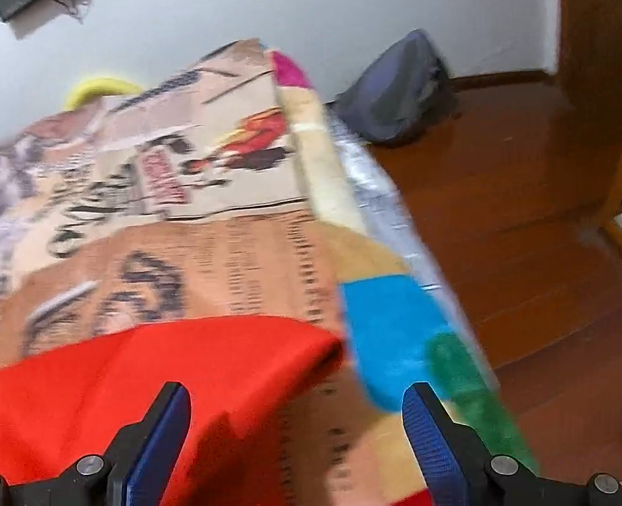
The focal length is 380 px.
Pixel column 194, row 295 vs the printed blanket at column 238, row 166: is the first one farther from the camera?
No.
